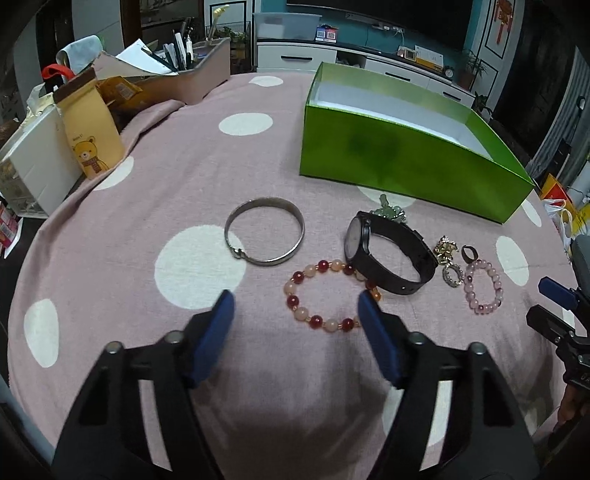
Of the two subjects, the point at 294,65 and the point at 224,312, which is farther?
the point at 294,65

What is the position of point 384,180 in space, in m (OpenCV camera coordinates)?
(0.086, -0.052, 0.201)

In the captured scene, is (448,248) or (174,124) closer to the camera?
(448,248)

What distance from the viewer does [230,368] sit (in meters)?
0.115

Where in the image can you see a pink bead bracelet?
[483,286]

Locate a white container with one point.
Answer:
[33,163]

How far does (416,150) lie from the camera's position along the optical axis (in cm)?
16.7

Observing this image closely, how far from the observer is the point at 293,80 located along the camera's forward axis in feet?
1.323

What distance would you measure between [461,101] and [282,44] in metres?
1.725

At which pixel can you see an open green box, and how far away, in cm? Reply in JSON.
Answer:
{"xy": [406, 163], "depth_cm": 18.0}

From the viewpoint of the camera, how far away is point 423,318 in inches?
5.49

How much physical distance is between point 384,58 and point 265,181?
1.870 m

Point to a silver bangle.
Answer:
(264, 236)

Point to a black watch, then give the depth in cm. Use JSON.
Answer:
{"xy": [387, 251], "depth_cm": 17.1}

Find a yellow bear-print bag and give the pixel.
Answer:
(90, 129)

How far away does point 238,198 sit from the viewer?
7.62 inches

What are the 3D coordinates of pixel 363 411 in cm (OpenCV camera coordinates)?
(4.1, 10.8, 10.2)

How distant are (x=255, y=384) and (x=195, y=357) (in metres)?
0.064

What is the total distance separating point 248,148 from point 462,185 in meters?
0.235

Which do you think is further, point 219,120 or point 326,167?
point 219,120

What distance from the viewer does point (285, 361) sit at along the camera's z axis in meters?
0.121

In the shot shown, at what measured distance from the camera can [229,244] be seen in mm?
162

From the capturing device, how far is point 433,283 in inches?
6.15
